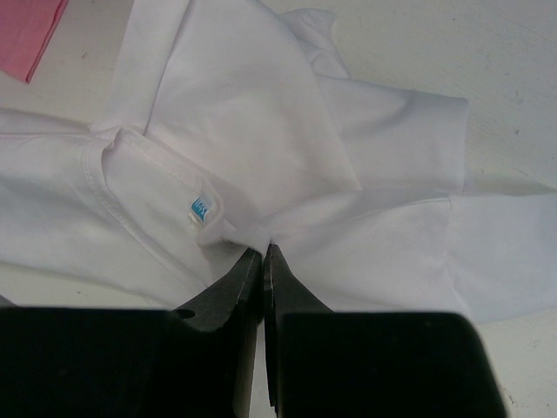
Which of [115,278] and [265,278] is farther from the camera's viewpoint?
[115,278]

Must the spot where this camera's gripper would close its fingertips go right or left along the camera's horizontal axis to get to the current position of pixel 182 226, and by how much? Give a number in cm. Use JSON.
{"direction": "left", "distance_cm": 5.8}

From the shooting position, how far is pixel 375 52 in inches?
10.22

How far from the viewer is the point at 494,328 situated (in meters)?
0.247

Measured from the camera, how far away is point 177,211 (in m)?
0.226

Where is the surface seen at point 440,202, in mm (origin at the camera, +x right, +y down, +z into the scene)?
(99, -7, 208)

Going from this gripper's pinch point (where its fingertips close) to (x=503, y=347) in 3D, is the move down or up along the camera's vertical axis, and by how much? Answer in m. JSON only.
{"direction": "down", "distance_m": 0.080}

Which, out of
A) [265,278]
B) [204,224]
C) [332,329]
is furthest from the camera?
[204,224]

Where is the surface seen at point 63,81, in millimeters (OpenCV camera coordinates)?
(-177, -109, 276)

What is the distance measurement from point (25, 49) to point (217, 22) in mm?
179

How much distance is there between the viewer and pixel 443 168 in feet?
0.728

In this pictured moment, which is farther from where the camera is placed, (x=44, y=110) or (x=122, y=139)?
(x=44, y=110)

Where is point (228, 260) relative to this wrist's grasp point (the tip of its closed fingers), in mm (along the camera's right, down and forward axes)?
(-26, 13, 70)

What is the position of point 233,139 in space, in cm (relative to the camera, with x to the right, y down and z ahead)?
(-3.1, -5.1, 23.3)

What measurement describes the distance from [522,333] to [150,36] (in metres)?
0.328

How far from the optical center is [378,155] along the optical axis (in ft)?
0.747

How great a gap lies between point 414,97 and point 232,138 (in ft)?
0.422

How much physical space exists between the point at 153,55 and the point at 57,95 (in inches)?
4.58

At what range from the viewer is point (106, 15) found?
0.276m

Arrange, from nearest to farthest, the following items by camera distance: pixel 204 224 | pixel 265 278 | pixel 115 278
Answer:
pixel 265 278 < pixel 204 224 < pixel 115 278

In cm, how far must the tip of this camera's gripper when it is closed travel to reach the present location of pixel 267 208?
8.1

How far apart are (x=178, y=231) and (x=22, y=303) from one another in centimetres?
15.9

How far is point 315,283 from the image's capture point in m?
0.210

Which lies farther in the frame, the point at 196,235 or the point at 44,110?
the point at 44,110

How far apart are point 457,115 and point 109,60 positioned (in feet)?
0.876

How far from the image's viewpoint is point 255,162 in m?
0.232

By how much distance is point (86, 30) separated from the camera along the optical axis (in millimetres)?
276
